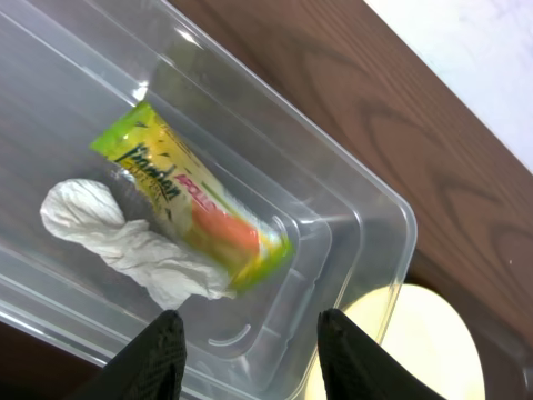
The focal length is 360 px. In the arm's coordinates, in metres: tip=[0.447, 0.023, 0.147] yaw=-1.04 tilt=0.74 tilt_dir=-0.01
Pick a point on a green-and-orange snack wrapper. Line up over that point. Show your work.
Green-and-orange snack wrapper: pixel (202, 216)
Spot straight below the gripper: (151, 289)
Gap right in the picture: about 0.028 m
Gap up in the picture: about 0.044 m
Picture right, in the arm's axes = (cos(yaw), sin(yaw)) = (cos(-1.04), sin(-1.04)) = (0.506, -0.862)
Picture up, in the arm's axes = (-sin(yaw), cos(yaw)) = (0.862, 0.506)
Move = gap right * picture right + gap up * picture up = 0.028 * (0.506, -0.862) + 0.044 * (0.862, 0.506) = (0.052, -0.002) m
Goal = tip + move = (0.447, 0.023) + (0.052, -0.002) = (0.499, 0.021) m
Distance to move = sqrt(0.052^2 + (-0.002)^2) = 0.052 m
Lined up before moving (within 0.02 m)? 0.052 >= 0.02, so no
